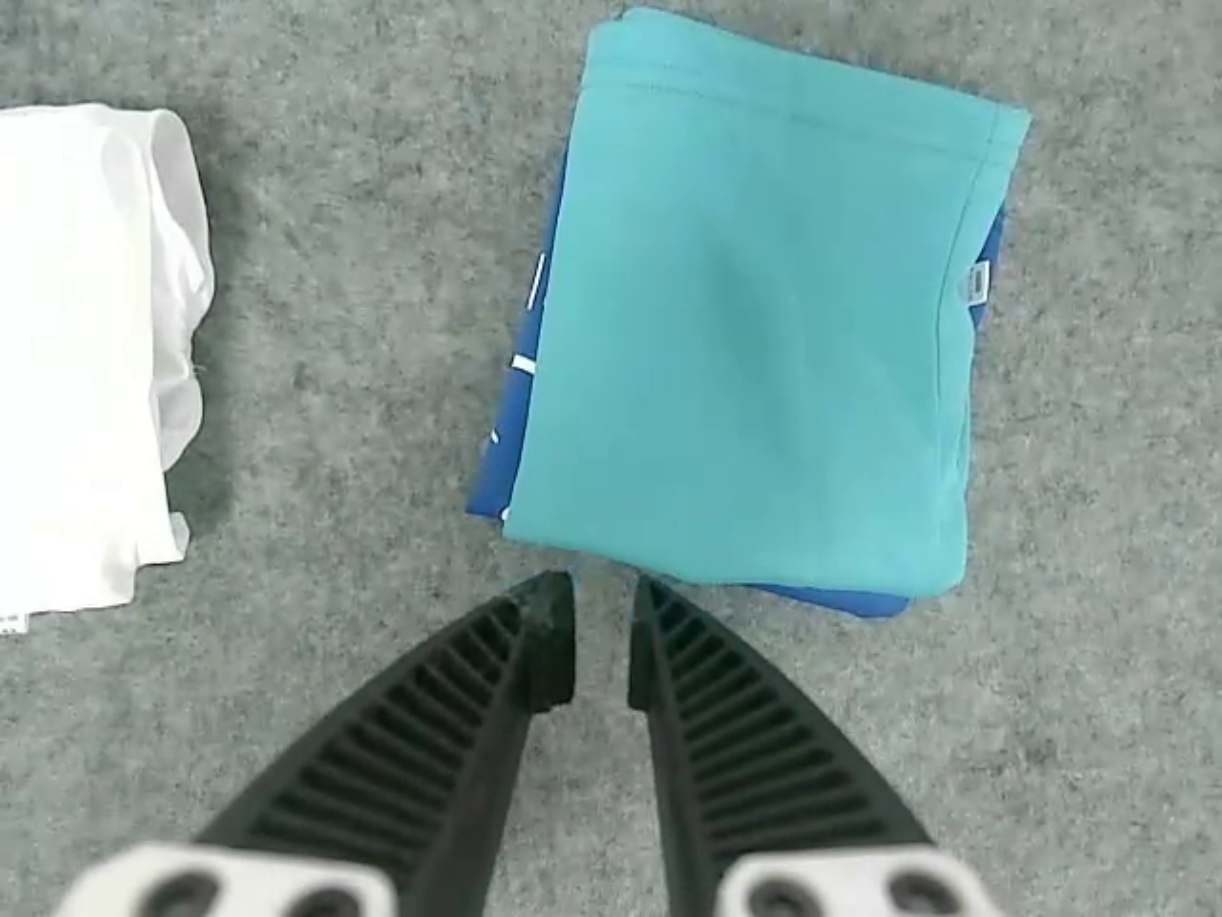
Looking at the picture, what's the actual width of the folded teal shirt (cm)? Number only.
14.3
